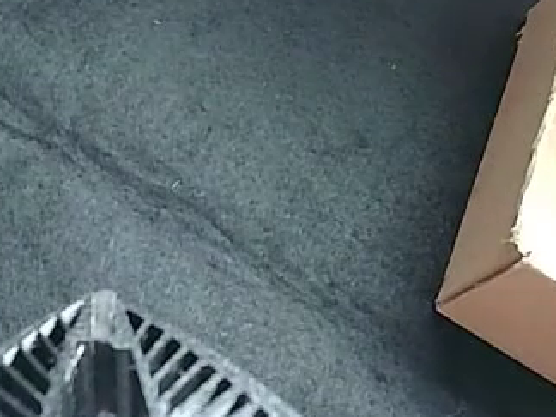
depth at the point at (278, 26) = 10.3 in
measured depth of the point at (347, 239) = 9.0 in
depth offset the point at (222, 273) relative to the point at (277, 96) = -1.6 in
